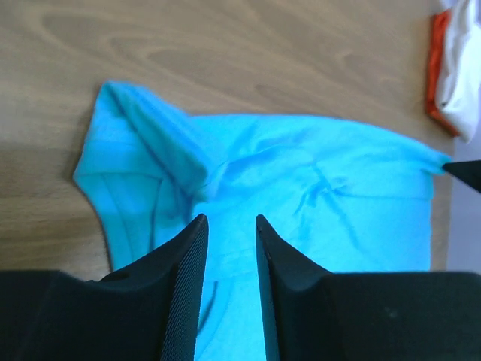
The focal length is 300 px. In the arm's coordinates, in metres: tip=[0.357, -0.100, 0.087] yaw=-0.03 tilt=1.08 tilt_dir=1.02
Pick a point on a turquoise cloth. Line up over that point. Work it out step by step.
Turquoise cloth: pixel (343, 187)
Going straight down, the gripper lands at: (170, 213)
Offset right in the picture ≈ 0.230 m
Offset up in the picture ≈ 0.014 m
Picture right, in the arm's axes = (cos(yaw), sin(yaw)) = (cos(-0.03), sin(-0.03)) = (1.000, -0.030)
Picture up, in the arm's axes = (-sin(yaw), cos(yaw)) = (0.030, 1.000)
Move = offset right × picture right + offset up × picture up = 0.230 × (1.000, -0.030) + 0.014 × (0.030, 1.000) = (0.230, 0.007) m
New position = tip + move = (0.357, -0.100) + (0.230, 0.007) = (0.587, -0.093) m
Length of the move = √(0.230² + 0.007²) = 0.230 m
Lined up before moving (within 0.02 m)? 0.230 ≥ 0.02, so no
